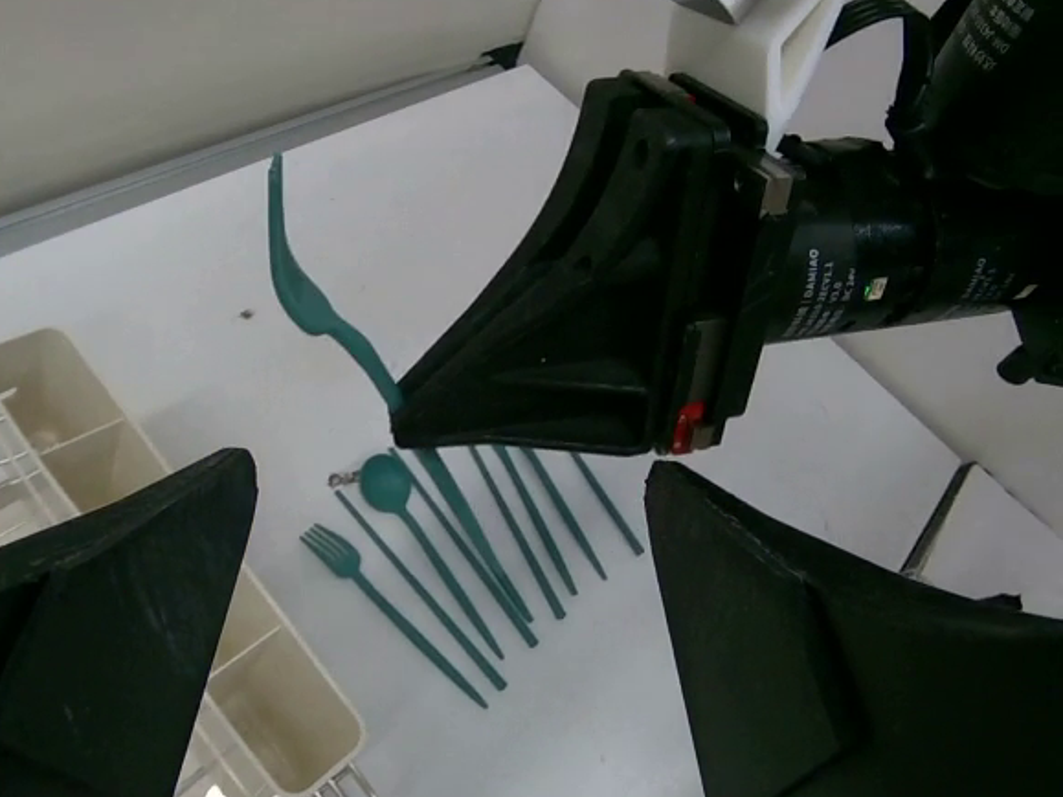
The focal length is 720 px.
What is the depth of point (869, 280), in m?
0.207
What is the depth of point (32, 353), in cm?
36.4
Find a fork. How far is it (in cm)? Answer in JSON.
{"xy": [331, 548], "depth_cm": 52.0}
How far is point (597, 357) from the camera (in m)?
0.218
